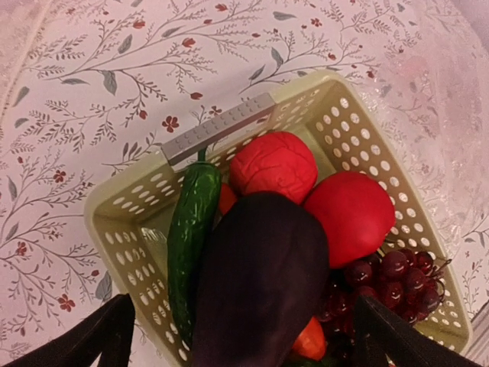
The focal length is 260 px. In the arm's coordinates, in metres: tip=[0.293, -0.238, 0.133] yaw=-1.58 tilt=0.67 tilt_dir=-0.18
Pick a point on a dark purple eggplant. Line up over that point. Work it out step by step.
Dark purple eggplant: at (265, 271)
Where the gripper would land: (235, 296)
Gap right in the image ≈ 0.015 m
Gap up in the image ≈ 0.013 m
Image right, in the arm's axes = (cos(yaw), sin(yaw)) = (cos(-1.58), sin(-1.58)) = (-0.009, -1.000)
Image up, in the arm's axes = (-sin(yaw), cos(yaw)) = (1.000, -0.009)
Move = gap right × image right + gap up × image up = 0.015 × (-0.009, -1.000) + 0.013 × (1.000, -0.009) = (0.013, -0.015) m
Target = tip + move = (0.293, -0.238) + (0.013, -0.015) = (0.306, -0.253) m
Length of the move = √(0.013² + (-0.015)²) = 0.01985 m
Lined up before moving (within 0.02 m)? 0.01985 < 0.02, so yes
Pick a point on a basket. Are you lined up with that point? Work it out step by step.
Basket: at (130, 208)
Where the gripper would land: (235, 296)
Gap right in the image ≈ -0.073 m
Gap up in the image ≈ 0.049 m
Image right, in the arm's axes = (cos(yaw), sin(yaw)) = (cos(-1.58), sin(-1.58)) = (-0.009, -1.000)
Image up, in the arm's axes = (-sin(yaw), cos(yaw)) = (1.000, -0.009)
Move = gap right × image right + gap up × image up = -0.073 × (-0.009, -1.000) + 0.049 × (1.000, -0.009) = (0.050, 0.073) m
Target = tip + move = (0.293, -0.238) + (0.050, 0.073) = (0.343, -0.165) m
Length of the move = √(0.050² + 0.073²) = 0.088 m
Lined up (within 0.02 m)? 0.088 ≥ 0.02, so no
